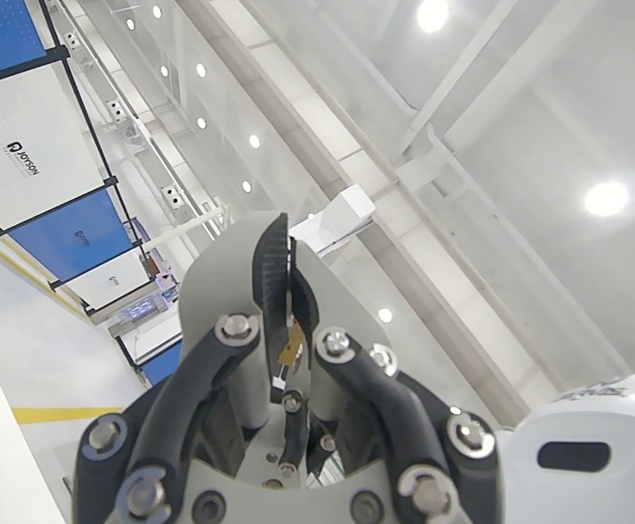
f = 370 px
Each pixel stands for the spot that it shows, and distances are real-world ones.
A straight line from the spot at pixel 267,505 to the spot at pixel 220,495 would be one centimetre long.
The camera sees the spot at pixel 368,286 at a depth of six hundred centimetres.
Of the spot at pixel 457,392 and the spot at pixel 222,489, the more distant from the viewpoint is the spot at pixel 457,392.
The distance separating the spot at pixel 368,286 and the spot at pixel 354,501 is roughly six hundred centimetres.
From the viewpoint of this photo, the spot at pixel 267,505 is seven centimetres away.
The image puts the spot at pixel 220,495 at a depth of seven centimetres.
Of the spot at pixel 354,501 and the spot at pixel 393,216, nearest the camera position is the spot at pixel 354,501.
